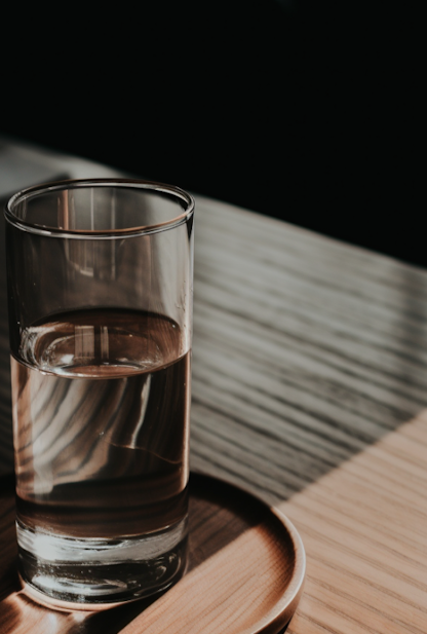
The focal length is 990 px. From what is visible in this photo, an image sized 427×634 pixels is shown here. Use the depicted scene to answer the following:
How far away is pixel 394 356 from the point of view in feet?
2.34

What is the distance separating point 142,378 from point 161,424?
24 mm

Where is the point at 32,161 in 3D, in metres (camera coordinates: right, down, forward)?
(-0.19, -0.17, 1.08)

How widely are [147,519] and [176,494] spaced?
0.07ft

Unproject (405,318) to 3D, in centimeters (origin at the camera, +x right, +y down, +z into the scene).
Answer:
(15, 0, 77)

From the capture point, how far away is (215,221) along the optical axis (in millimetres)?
974

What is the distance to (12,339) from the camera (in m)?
0.44

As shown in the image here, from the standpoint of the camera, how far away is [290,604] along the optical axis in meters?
0.43

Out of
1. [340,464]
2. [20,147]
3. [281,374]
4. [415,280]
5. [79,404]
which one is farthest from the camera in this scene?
[20,147]

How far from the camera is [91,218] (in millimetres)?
478

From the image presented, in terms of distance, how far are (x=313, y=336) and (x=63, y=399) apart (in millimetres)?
351

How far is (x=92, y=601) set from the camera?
427mm

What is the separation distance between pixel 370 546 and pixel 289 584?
0.22ft

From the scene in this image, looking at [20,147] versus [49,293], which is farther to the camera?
[20,147]

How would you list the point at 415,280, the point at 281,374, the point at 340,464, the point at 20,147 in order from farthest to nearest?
the point at 20,147 > the point at 415,280 > the point at 281,374 > the point at 340,464

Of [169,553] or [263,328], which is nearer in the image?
[169,553]

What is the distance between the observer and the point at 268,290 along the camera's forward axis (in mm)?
817

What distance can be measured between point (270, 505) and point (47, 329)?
6.2 inches

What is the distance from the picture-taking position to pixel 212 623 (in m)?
0.42

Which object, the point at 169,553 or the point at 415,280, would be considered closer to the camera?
the point at 169,553

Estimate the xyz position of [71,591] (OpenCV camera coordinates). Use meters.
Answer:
(-0.06, 0.12, 0.43)

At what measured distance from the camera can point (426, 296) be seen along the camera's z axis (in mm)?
813

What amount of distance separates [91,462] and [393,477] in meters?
0.21
